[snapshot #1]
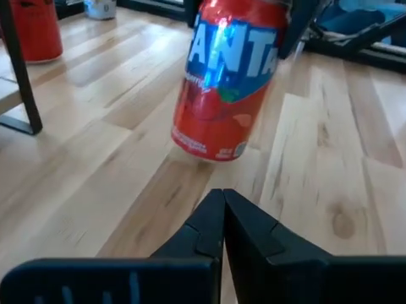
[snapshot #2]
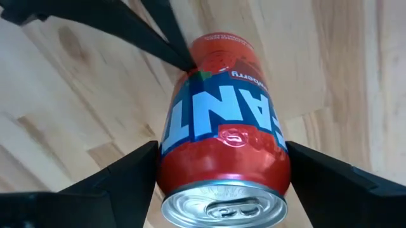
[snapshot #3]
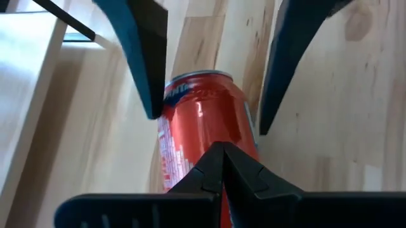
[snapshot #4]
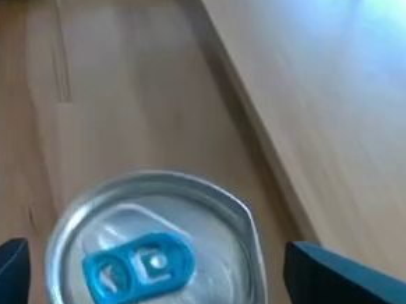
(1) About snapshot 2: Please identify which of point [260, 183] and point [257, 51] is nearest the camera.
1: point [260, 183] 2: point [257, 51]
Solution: 1
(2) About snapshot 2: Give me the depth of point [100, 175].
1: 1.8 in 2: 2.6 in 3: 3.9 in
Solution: 2
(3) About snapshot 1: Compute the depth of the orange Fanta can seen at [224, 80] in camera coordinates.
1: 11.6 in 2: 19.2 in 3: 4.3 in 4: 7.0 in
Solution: 4
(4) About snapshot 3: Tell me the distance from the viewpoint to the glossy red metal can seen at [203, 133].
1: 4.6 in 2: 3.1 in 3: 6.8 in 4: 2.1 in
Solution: 1
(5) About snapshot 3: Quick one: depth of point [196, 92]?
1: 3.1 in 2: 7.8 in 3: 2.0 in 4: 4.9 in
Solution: 4
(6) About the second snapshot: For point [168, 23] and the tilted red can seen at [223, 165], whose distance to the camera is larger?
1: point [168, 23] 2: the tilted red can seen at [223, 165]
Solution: 1
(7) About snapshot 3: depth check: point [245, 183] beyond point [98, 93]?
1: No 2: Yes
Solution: 1
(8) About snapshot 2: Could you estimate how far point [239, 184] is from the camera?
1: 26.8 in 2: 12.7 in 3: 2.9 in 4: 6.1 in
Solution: 3
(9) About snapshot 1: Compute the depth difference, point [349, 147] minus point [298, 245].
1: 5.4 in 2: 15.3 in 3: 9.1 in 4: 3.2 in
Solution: 3
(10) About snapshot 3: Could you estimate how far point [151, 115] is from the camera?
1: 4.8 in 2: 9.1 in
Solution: 1
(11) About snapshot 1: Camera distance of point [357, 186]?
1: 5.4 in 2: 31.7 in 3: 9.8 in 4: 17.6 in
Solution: 3
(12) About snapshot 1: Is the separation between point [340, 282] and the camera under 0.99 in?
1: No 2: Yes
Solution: 1
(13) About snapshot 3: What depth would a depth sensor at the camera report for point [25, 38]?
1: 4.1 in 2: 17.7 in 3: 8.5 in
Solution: 3
